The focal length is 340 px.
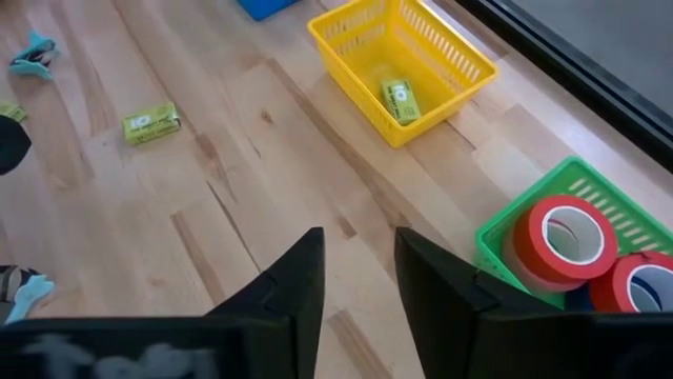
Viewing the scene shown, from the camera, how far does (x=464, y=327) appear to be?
0.065 m

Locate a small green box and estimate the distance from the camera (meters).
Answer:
[400, 102], 0.338 meters

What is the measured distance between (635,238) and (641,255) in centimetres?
2.5

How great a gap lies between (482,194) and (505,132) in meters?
0.076

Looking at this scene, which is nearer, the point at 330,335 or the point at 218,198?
the point at 330,335

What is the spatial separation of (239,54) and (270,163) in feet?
0.499

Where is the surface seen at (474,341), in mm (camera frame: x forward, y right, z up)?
(62, 25, -28)

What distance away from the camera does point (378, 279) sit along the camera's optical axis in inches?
11.10

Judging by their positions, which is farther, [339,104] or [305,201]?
[339,104]

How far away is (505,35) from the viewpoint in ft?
1.267

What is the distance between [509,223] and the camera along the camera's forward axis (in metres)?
0.273

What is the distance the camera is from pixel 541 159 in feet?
1.067

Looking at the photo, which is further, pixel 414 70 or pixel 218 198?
pixel 414 70

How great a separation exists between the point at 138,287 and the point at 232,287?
0.264 ft

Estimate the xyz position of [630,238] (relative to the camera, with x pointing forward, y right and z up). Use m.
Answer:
(0.256, 0.224, -0.037)

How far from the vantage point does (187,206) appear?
314mm

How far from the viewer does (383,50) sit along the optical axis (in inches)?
15.22

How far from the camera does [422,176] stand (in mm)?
321
